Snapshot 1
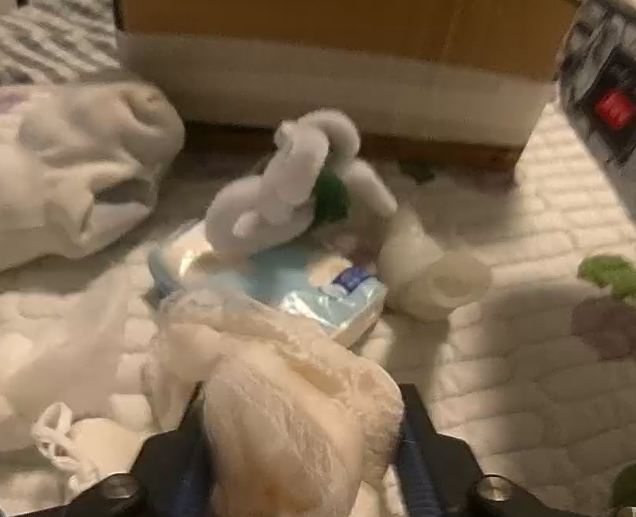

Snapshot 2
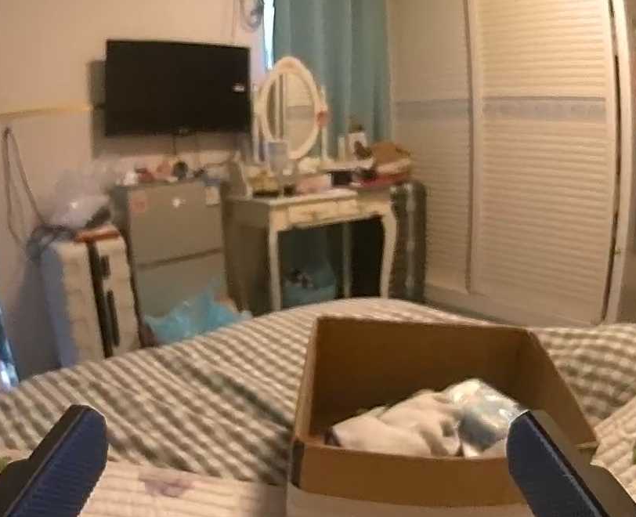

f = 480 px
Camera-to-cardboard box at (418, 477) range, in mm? 279 millimetres
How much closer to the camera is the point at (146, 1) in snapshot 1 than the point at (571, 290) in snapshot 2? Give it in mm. 1977 millimetres
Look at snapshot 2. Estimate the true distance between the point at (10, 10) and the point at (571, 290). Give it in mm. 2868 millimetres
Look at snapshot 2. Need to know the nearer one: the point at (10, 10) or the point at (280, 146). the point at (10, 10)
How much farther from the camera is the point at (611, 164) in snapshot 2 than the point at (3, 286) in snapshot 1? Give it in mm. 1710 millimetres
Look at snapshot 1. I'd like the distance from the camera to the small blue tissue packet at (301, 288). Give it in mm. 161 millimetres
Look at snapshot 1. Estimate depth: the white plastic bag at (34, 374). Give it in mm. 115 millimetres
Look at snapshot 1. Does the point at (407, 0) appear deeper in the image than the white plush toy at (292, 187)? yes
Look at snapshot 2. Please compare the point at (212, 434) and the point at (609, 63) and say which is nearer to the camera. the point at (212, 434)
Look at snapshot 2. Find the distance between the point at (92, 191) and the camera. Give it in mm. 1712 millimetres
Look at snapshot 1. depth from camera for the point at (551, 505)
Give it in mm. 124 millimetres
